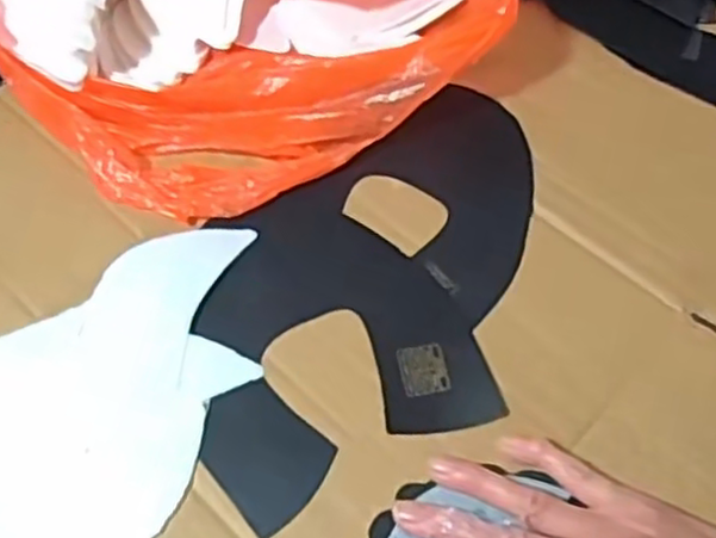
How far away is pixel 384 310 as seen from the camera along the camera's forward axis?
494mm

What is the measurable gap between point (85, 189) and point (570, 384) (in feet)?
1.066

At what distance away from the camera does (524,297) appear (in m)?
0.498

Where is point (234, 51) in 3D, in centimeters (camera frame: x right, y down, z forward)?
(-8.6, -15.0, 56.7)

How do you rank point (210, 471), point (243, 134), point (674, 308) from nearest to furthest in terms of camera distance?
point (210, 471) → point (674, 308) → point (243, 134)

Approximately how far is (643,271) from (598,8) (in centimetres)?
20.9

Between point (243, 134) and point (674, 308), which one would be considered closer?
point (674, 308)

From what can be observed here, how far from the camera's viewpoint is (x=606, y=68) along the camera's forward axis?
1.922 ft

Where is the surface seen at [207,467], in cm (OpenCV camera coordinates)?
(-7.9, 10.4, 44.9)

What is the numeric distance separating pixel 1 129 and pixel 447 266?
1.059ft

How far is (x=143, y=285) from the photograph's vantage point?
0.490m

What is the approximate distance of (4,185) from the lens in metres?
0.550

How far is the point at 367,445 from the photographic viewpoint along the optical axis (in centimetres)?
45.4

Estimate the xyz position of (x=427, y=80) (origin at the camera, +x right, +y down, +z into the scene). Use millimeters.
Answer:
(46, -124, 543)

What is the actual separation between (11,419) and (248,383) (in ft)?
0.420

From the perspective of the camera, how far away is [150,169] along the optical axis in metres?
0.528

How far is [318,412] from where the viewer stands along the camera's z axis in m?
0.465

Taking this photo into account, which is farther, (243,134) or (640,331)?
(243,134)

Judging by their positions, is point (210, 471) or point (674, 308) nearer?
point (210, 471)

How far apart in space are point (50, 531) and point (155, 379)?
0.298 feet

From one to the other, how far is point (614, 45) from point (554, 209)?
0.148 metres

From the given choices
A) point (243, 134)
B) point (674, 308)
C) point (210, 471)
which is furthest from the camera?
point (243, 134)

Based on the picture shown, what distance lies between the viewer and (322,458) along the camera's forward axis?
1.480 ft
